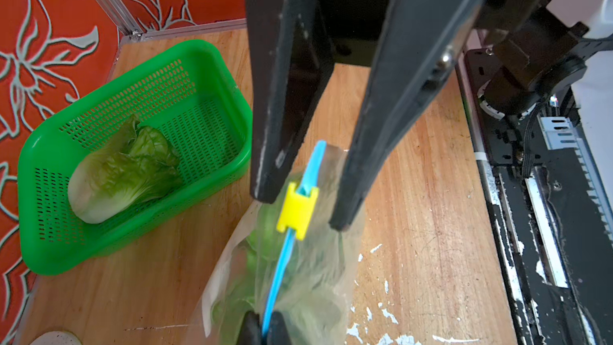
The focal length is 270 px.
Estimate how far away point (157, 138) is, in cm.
42.2
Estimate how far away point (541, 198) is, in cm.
36.0
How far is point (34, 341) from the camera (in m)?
0.41
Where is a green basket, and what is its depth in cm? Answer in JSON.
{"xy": [182, 94], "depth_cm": 51.9}
